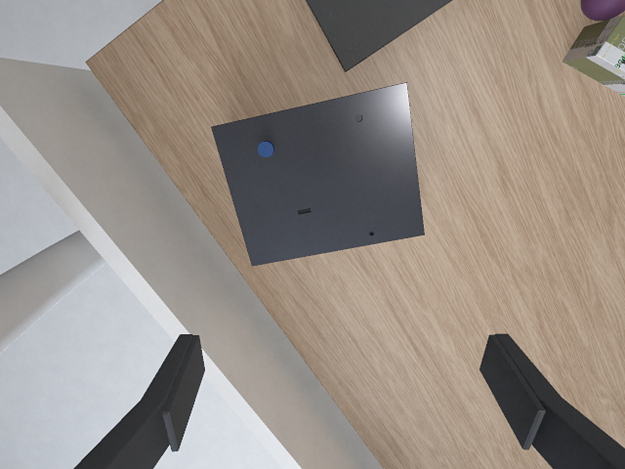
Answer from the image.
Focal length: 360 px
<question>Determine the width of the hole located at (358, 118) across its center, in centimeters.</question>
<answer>0.7 cm.</answer>
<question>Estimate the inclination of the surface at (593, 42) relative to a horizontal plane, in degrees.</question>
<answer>90 degrees.</answer>
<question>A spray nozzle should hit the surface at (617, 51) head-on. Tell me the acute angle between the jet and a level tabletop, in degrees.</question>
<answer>90 degrees.</answer>
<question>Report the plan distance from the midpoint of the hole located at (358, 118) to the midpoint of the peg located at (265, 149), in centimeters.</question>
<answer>9.3 cm.</answer>
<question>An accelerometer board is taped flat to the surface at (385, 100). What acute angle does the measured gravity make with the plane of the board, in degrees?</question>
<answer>90 degrees.</answer>
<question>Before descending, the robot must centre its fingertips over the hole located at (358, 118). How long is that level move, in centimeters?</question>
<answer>6.0 cm.</answer>
